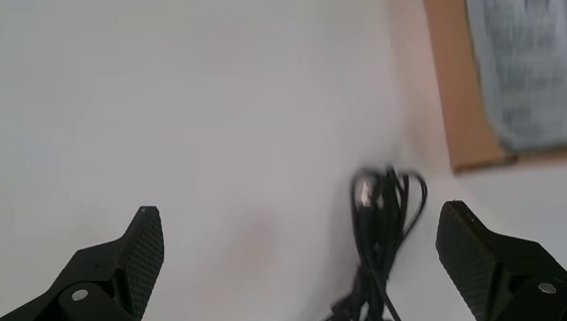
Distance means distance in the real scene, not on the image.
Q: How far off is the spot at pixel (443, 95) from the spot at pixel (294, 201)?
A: ~12.8 cm
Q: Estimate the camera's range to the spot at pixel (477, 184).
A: ~30.8 cm
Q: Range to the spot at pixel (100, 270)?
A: ~10.5 cm
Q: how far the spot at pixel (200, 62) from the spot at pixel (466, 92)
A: ~16.5 cm
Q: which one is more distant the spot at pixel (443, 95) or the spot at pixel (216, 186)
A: The spot at pixel (443, 95)
